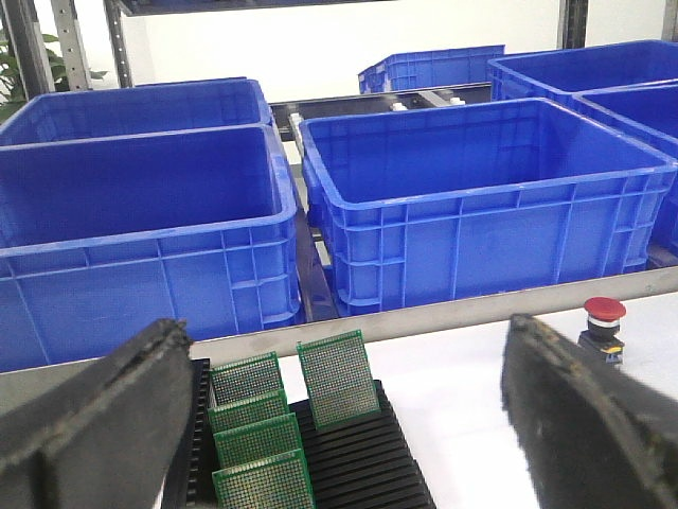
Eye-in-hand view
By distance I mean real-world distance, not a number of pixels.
| distance between point (x=230, y=264) and point (x=612, y=146) | 0.537 m |
| point (x=230, y=264) depth from viewpoint | 0.556 m |
| point (x=522, y=413) depth (from camera) | 0.096 m |
| distance camera to point (x=501, y=339) | 0.608 m |
| point (x=57, y=157) depth (from camera) | 0.761 m |
| greater camera distance (point (x=224, y=348), point (x=612, y=146)) | point (x=612, y=146) |
| point (x=57, y=157) ↔ point (x=224, y=348) distance | 0.402 m |
